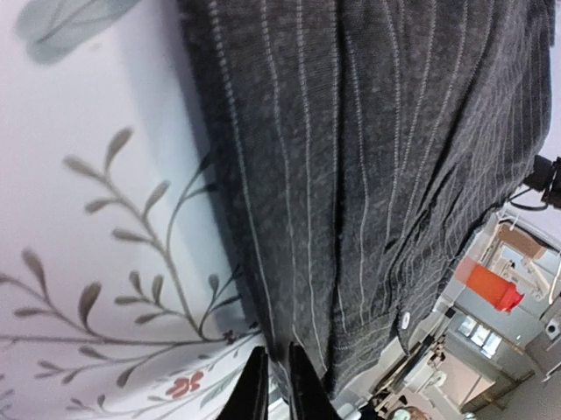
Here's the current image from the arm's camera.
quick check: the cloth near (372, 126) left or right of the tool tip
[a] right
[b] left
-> a
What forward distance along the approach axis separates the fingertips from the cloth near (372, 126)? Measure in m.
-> 0.020 m
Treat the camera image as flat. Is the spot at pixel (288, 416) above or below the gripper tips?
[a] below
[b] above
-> a
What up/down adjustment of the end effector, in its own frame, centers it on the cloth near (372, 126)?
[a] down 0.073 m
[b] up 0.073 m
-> b
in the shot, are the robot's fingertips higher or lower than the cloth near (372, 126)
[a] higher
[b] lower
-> b
